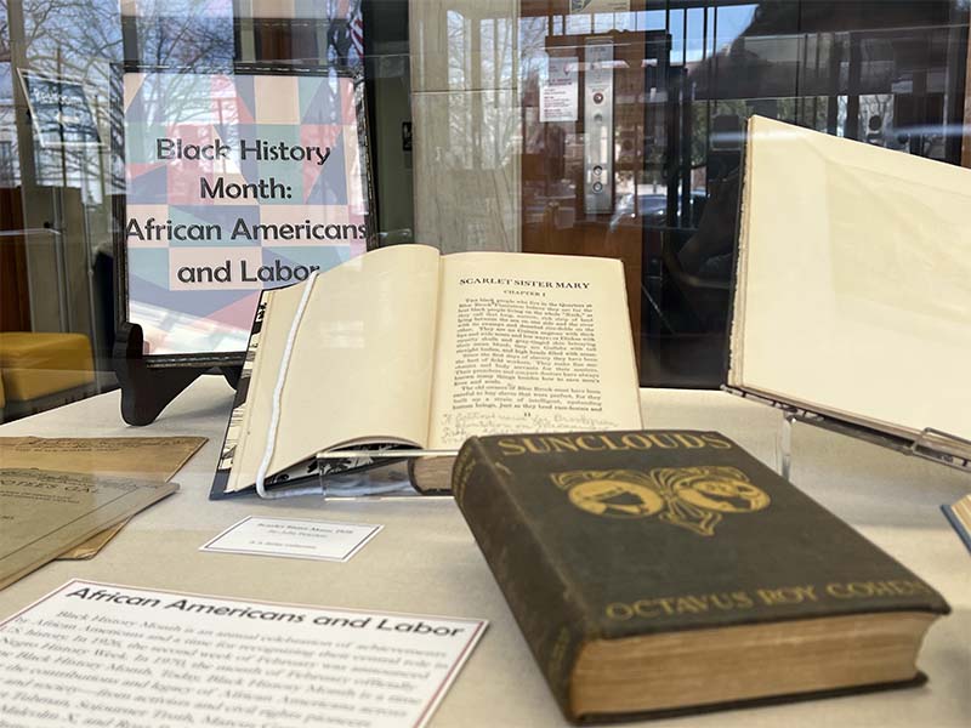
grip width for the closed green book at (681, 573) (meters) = 0.11
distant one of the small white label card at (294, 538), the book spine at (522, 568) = small white label card
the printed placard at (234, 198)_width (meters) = 0.23
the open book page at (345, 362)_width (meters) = 0.12
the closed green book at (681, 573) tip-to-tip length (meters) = 0.19
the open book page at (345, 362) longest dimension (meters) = 0.18
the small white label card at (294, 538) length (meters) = 0.09
